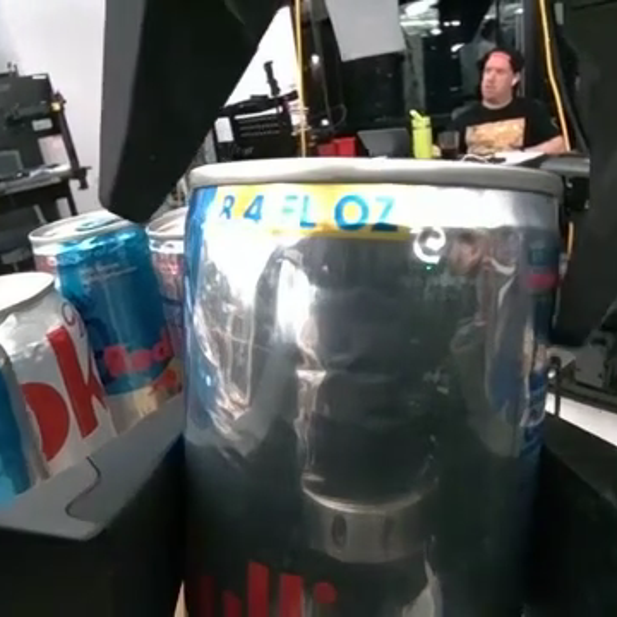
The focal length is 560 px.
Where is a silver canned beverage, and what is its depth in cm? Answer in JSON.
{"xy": [367, 395], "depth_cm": 6.8}
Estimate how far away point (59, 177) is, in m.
3.26
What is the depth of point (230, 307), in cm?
7.3
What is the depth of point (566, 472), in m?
0.07
